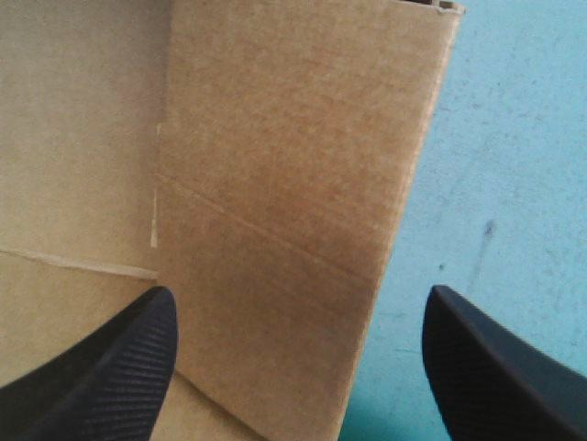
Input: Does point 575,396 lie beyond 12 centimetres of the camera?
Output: no
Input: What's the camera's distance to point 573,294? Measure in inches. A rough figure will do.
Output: 11 inches
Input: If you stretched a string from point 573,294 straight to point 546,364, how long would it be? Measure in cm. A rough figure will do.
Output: 24 centimetres
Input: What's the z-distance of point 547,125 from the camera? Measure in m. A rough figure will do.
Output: 0.29 metres
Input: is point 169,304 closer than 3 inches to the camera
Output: no
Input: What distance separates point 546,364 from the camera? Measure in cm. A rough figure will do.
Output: 8 centimetres
